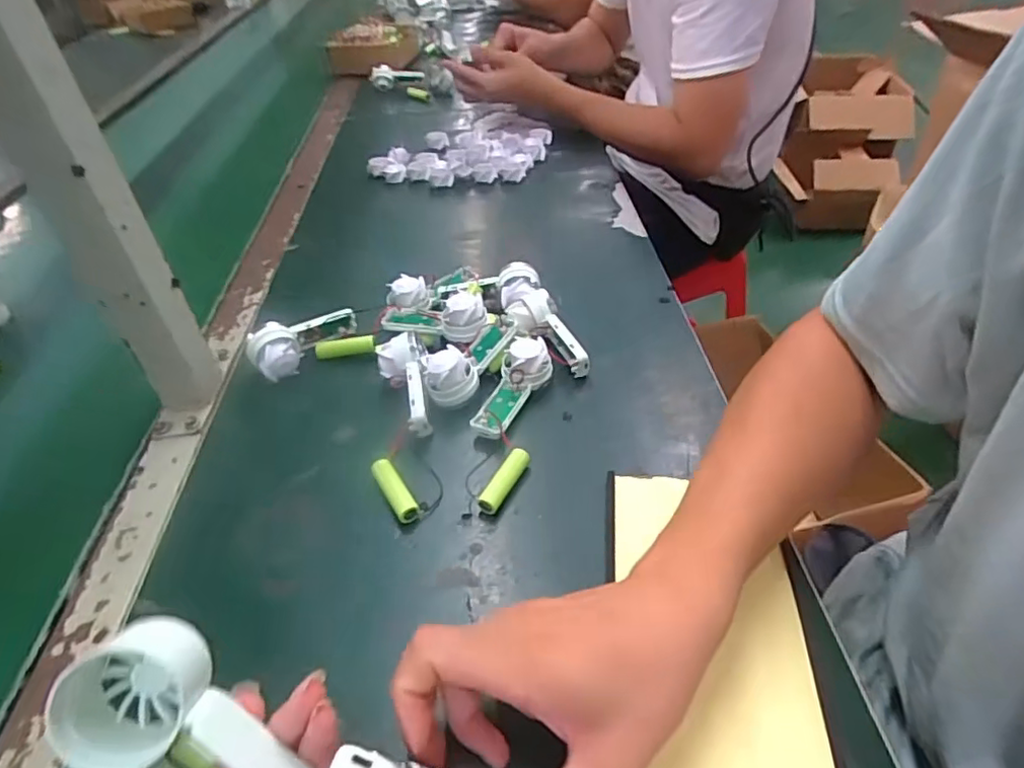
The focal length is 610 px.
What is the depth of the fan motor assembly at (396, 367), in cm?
47.7
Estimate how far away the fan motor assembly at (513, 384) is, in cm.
46.7
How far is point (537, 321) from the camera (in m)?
0.51
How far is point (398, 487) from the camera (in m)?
0.41
